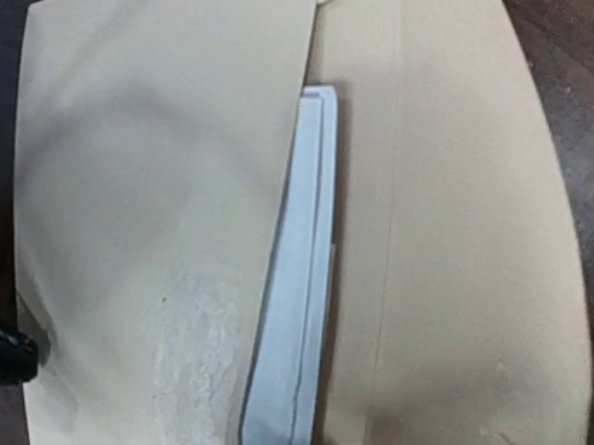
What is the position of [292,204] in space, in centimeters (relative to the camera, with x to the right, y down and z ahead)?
(-0.1, -0.4, 10.2)

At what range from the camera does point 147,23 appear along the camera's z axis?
11.1 cm

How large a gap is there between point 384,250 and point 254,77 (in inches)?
1.82

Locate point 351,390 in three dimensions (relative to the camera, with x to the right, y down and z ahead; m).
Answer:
(0.013, 0.037, 0.102)

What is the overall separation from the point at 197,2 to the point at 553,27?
3.17 inches

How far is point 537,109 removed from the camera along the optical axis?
0.278 feet

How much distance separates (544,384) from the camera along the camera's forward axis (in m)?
0.09

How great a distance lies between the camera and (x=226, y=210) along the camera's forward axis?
107mm

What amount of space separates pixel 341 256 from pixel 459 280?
0.97 inches

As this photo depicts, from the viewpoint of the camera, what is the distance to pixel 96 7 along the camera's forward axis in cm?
11.7

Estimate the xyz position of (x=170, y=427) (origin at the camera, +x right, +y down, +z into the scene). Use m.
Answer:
(-0.032, 0.054, 0.116)

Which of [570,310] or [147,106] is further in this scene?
[147,106]

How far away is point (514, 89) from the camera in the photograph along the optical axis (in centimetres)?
8.6

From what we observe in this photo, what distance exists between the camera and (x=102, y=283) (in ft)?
0.40

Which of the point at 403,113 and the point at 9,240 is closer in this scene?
the point at 403,113

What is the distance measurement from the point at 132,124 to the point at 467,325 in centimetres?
9.1

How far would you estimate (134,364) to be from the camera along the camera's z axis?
11.9 centimetres

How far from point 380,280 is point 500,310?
26 mm

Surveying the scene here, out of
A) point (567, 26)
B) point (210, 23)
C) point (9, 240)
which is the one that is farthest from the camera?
point (9, 240)

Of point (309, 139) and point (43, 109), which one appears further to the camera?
point (43, 109)

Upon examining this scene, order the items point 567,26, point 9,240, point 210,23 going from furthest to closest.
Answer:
point 9,240 > point 210,23 > point 567,26

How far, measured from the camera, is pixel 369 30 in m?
0.09

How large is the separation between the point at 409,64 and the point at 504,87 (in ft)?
0.07
